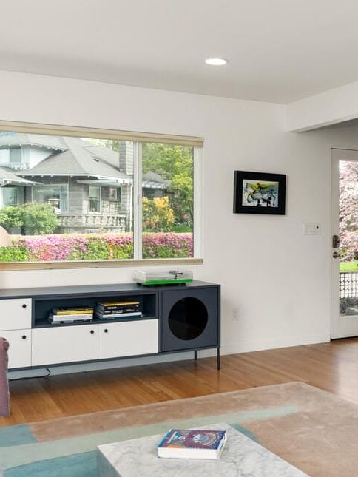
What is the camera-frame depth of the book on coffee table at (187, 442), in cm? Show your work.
Opposite edges: (158, 443), (225, 444)
Real size across the line of sight ≈ 25.5 cm
Size in the image = √((225 − 158)² + (444 − 443)²) = 67 px
Focal length ≈ 600 px
Distance = focal length × real size / size in the image = 600 × 25.5 / 67 = 228.4 cm
